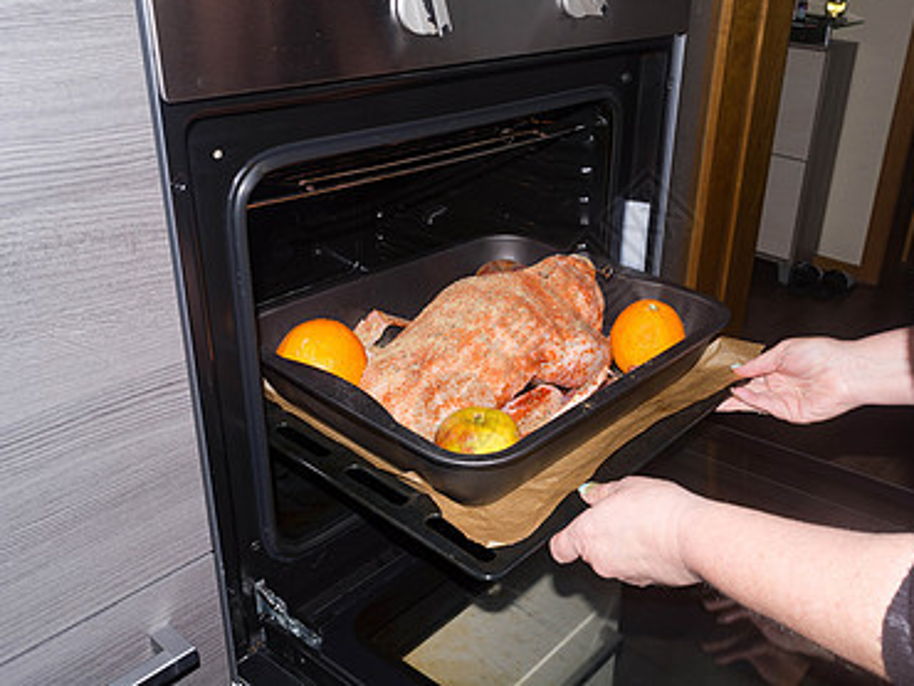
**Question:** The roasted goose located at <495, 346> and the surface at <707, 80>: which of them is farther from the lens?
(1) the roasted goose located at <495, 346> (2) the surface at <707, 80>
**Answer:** 2

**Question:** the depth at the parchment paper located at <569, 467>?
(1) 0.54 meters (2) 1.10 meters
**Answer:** 2

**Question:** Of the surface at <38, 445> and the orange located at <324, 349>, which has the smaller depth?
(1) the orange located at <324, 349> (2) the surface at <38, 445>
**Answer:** 2

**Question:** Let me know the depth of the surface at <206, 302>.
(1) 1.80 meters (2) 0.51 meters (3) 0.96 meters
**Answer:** 3

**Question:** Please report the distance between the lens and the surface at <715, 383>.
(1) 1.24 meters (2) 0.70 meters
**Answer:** 1

